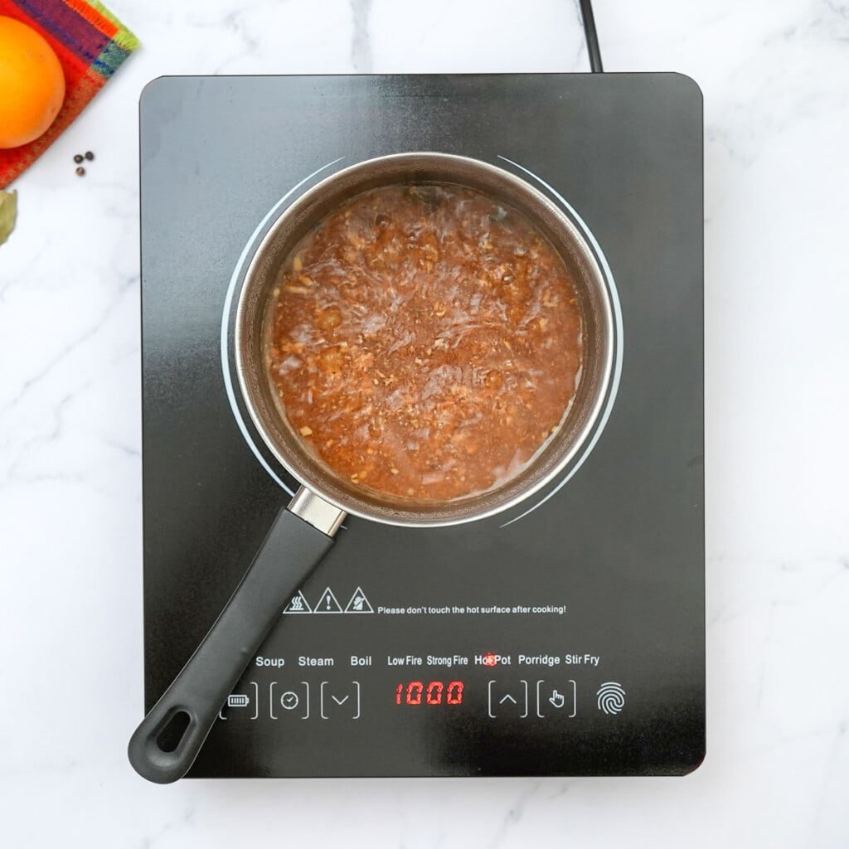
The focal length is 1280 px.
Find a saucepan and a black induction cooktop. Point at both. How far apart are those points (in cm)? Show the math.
Saucepan: at (324, 487), depth ≈ 59.3 cm
Black induction cooktop: at (440, 599), depth ≈ 63.5 cm
Gap across the image ≈ 7.9 cm
Depth gap = 63.5 - 59.3 = 4.2 cm
Distance = √(gap across the image² + depth gap²) = √(7.9² + 4.2²) = 8.9 cm
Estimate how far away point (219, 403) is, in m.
0.635
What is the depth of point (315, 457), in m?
0.621
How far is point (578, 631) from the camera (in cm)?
63.7
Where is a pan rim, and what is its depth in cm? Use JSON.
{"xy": [604, 320], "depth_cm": 59.5}
